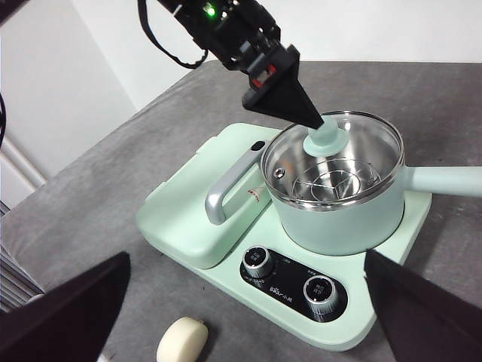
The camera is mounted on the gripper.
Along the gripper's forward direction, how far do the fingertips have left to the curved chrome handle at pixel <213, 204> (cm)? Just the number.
28.3

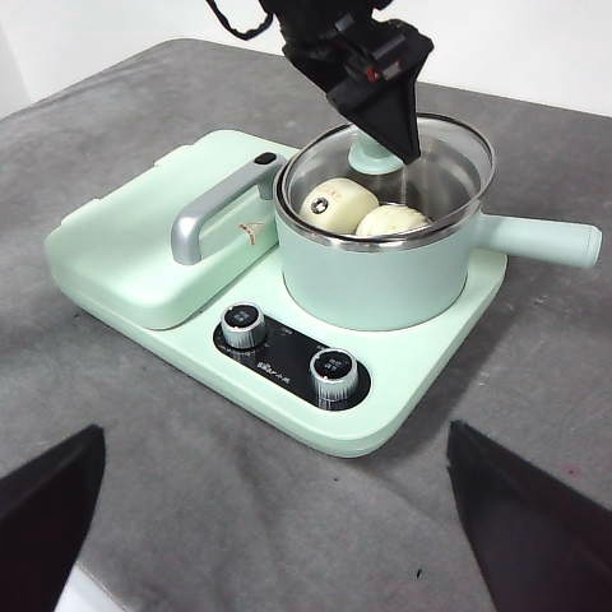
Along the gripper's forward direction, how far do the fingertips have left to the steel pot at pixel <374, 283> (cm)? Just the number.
28.0

